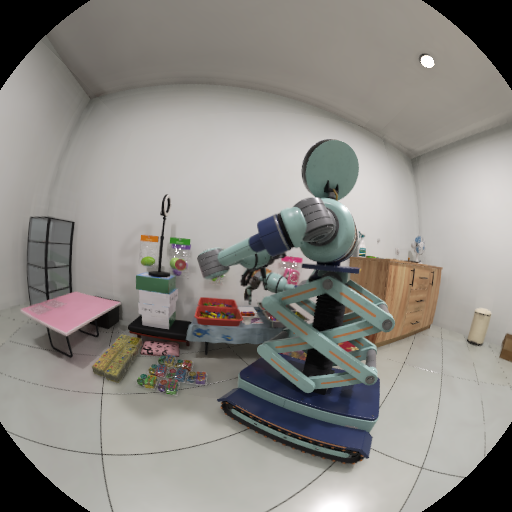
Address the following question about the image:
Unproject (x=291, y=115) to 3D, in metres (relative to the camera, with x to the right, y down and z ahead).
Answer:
(0.390, -1.543, 1.582)

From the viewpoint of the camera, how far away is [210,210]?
4.803 feet

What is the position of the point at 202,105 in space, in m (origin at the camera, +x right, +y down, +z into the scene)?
(-0.554, -1.557, 1.398)

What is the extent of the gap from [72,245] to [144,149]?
1204mm

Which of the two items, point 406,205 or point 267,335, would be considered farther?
point 406,205

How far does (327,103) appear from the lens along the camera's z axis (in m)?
1.54

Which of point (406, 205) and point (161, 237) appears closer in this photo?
point (161, 237)

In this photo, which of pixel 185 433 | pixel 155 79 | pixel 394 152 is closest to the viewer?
pixel 185 433

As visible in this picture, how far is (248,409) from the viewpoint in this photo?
0.53m

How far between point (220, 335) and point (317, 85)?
2.48 metres

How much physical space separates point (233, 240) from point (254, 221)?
240mm

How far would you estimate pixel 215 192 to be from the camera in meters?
1.47

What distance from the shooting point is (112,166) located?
1.25m

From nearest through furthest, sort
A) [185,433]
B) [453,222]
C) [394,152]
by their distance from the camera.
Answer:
[185,433] → [453,222] → [394,152]

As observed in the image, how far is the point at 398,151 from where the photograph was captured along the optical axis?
194.1cm

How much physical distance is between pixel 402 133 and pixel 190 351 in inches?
136.49

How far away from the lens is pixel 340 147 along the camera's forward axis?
0.57 meters

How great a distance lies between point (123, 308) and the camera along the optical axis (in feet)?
4.35

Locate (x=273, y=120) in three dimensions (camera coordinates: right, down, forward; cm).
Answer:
(18.2, -140.8, 154.5)

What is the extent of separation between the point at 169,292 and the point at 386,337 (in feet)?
5.99

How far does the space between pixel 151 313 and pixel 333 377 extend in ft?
3.76

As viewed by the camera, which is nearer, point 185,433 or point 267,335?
point 185,433

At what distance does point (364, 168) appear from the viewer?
1775mm
